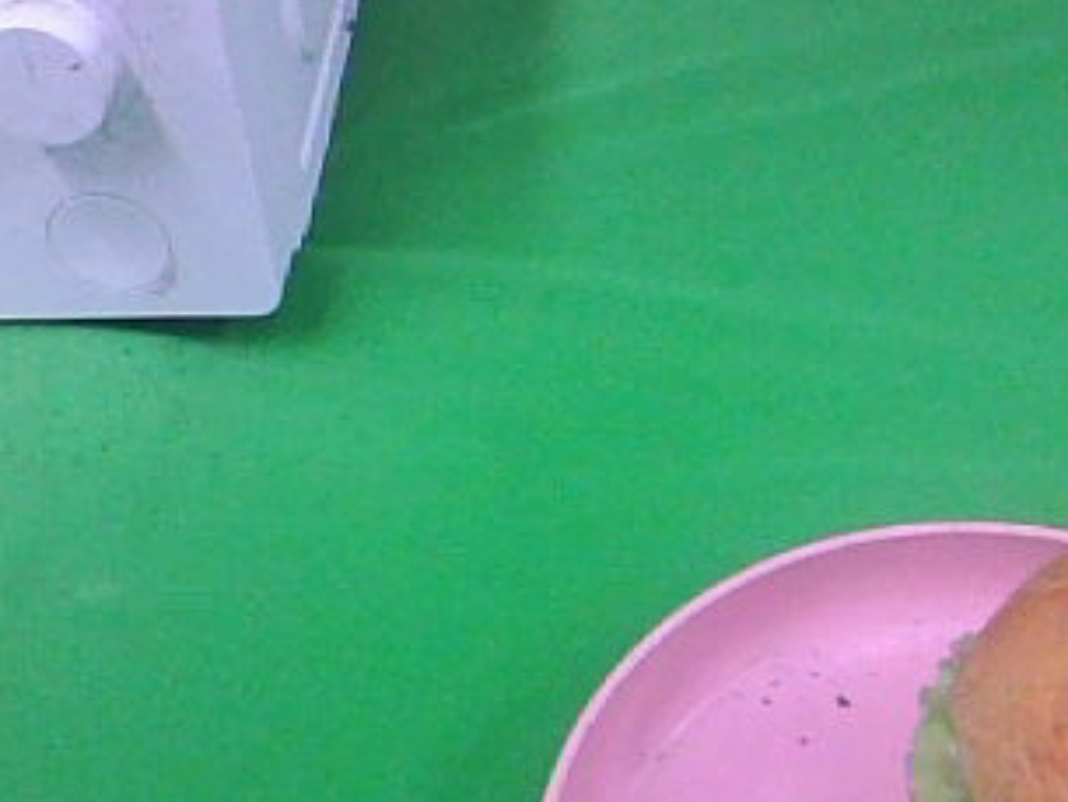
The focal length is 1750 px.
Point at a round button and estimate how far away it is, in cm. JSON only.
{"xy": [40, 75], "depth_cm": 45.4}
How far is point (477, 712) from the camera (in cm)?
44.2
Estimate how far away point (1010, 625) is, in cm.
33.9
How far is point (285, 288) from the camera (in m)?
0.559
